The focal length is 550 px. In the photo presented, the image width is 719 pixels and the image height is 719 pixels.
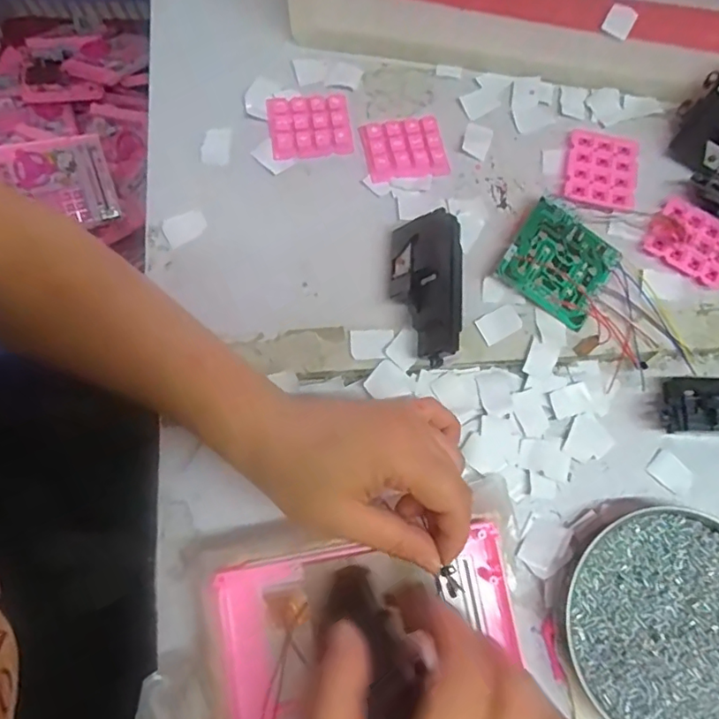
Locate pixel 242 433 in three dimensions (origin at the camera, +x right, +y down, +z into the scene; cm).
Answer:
(-6.1, 3.8, 28.6)

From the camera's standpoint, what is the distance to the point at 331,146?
405 mm

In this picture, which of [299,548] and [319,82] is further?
[319,82]

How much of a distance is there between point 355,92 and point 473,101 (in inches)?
3.55

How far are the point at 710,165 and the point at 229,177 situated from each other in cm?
35.2

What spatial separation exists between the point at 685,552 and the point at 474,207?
0.878 ft

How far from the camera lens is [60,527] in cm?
36.6

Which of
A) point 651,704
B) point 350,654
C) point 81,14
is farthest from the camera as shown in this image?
point 81,14

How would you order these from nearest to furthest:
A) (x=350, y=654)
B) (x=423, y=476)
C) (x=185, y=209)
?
(x=350, y=654)
(x=423, y=476)
(x=185, y=209)

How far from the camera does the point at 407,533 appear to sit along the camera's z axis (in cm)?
28.2

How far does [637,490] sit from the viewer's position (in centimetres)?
36.8

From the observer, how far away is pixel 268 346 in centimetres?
37.0

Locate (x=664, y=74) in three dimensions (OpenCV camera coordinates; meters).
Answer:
(0.233, -0.218, 0.422)

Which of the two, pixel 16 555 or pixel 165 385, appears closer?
pixel 165 385

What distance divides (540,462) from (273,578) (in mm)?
186

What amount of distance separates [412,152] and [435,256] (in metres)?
0.10

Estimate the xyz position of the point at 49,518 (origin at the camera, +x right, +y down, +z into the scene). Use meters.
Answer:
(-0.204, 0.105, 0.363)

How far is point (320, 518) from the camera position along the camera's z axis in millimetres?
273

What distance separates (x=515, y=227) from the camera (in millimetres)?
397

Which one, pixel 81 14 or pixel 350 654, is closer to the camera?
pixel 350 654

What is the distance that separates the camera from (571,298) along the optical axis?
0.38 m

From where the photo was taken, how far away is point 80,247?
11.54 inches

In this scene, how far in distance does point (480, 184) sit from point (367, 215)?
0.09 m
